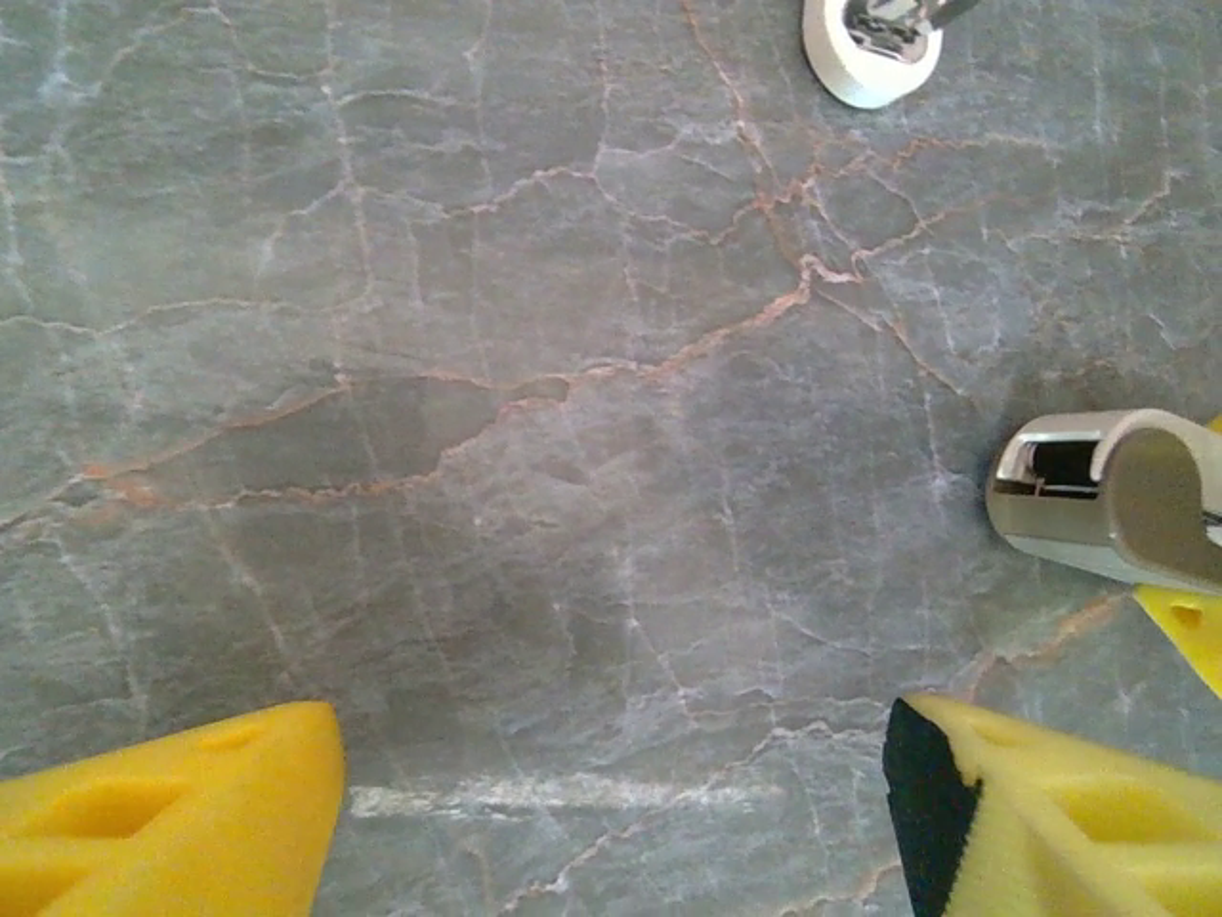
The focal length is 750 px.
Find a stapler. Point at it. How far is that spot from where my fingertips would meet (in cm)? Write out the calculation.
Where the fingertips would meet: pixel (611, 738), depth ~ 9.4 cm
Stapler: pixel (1110, 491), depth ~ 13.3 cm
Ahead = object depth - fingertip depth = 13.3 - 9.4 = 3.9 cm
Right of the fingertips ~ 9.0 cm
Down from the fingertips ~ -2.9 cm
Distance = sqrt(ahead**2 + right**2 + down**2) = sqrt(3.9**2 + 9.0**2 + (-2.9)**2) = 10.2 cm
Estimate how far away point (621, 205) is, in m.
0.133
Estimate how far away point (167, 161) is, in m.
0.109
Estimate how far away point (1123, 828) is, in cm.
7.0
